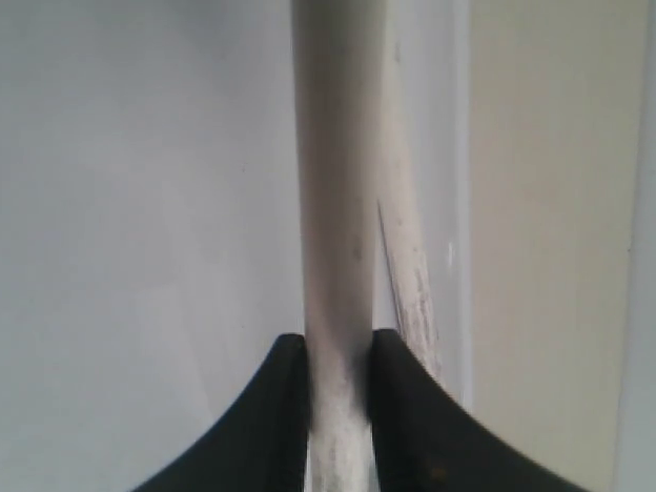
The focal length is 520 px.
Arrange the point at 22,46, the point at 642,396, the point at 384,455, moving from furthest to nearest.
the point at 642,396 > the point at 22,46 > the point at 384,455

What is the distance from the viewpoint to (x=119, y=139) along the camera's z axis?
151 millimetres

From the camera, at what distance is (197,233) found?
0.171 metres

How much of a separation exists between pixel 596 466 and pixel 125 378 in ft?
1.106

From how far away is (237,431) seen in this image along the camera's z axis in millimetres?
79

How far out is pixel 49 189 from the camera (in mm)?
145

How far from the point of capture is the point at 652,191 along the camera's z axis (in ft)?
0.969

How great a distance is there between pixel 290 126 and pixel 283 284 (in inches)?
2.26

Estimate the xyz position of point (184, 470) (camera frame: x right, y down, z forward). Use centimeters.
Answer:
(-1.9, 2.9, 6.9)

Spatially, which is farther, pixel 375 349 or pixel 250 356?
pixel 250 356

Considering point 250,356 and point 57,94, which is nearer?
point 57,94

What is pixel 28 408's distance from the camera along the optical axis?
15.6cm

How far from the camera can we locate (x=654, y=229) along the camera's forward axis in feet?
0.989

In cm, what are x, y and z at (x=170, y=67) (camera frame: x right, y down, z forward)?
(-4.7, -5.3, 15.3)

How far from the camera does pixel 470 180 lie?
23.3 cm

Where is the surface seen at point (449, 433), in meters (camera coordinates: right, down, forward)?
(0.018, 0.027, 0.077)

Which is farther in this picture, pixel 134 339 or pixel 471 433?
pixel 134 339

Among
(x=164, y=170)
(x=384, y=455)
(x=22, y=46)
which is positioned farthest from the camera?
(x=164, y=170)

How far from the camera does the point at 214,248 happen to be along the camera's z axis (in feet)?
0.575

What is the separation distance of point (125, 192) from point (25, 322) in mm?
46

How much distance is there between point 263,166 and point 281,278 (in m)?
0.042

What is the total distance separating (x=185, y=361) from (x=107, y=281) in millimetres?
40
